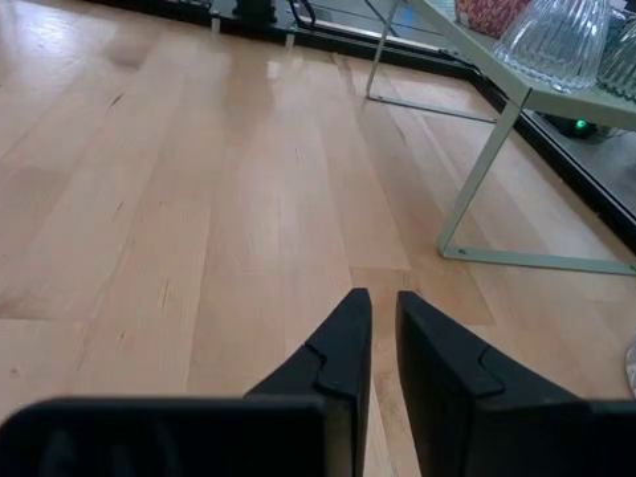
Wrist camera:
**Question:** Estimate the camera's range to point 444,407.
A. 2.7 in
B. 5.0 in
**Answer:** A

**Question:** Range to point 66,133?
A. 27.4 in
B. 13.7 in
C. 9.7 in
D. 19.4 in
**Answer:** B

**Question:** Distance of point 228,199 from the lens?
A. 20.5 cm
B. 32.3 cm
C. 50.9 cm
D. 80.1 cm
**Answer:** B

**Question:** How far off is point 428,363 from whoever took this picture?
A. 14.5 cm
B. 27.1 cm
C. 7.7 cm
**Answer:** C

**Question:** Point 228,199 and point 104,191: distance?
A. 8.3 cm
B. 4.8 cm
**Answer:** A

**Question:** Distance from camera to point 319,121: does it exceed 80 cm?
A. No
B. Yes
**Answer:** A

